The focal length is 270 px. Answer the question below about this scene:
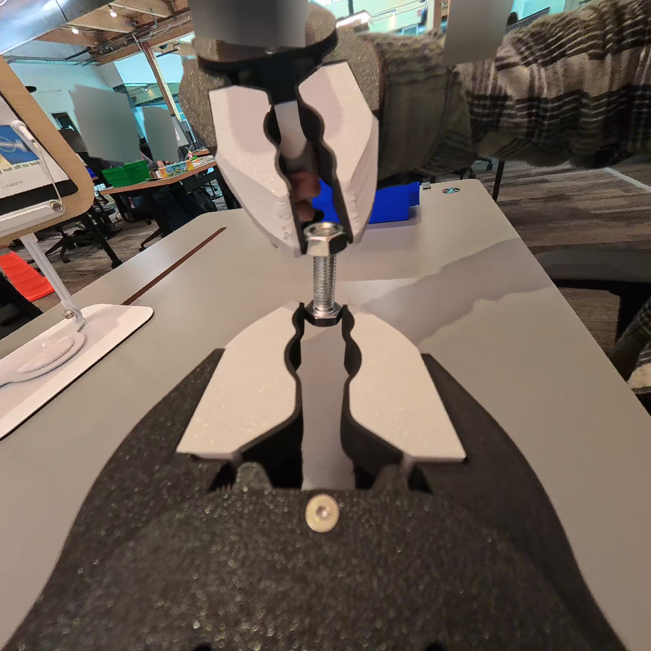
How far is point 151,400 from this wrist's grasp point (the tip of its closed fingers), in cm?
22.5

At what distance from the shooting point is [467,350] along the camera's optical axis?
0.24 meters

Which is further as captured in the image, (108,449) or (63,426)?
(63,426)

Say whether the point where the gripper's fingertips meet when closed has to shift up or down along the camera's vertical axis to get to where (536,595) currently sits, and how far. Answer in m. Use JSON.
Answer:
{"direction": "down", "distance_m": 0.050}

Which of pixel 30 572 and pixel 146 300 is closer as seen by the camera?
pixel 30 572

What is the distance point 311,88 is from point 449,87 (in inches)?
5.95

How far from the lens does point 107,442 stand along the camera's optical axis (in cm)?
23.7

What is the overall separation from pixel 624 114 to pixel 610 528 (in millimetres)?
306

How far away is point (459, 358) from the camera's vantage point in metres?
0.24

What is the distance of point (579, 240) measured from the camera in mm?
1686

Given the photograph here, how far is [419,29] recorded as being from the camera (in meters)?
4.74

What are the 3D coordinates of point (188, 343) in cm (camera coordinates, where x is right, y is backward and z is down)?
(-16.5, -32.9, 2.2)

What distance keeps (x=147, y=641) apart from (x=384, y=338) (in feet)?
0.29

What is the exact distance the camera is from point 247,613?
0.127 feet

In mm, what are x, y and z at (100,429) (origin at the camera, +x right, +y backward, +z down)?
(-206, -250, 95)

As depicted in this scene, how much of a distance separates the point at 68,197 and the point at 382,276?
405mm

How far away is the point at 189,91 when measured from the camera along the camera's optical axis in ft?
0.42

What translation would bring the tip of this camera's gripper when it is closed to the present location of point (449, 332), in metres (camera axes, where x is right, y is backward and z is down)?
(0.122, -0.123, 0.017)

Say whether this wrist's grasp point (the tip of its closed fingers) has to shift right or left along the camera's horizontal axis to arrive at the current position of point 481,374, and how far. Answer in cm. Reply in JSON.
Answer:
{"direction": "right", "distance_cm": 12.8}

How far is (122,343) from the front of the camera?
0.35 meters

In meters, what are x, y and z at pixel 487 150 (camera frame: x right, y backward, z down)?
(0.151, -0.255, -0.163)

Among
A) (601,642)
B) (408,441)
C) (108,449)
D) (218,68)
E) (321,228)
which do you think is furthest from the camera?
(108,449)

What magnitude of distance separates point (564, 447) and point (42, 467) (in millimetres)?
394

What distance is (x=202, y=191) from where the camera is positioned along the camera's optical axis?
3246mm

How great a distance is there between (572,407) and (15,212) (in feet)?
1.76

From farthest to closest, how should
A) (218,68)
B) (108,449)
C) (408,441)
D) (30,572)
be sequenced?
(108,449) > (30,572) > (218,68) > (408,441)

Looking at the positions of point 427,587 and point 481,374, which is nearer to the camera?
point 427,587
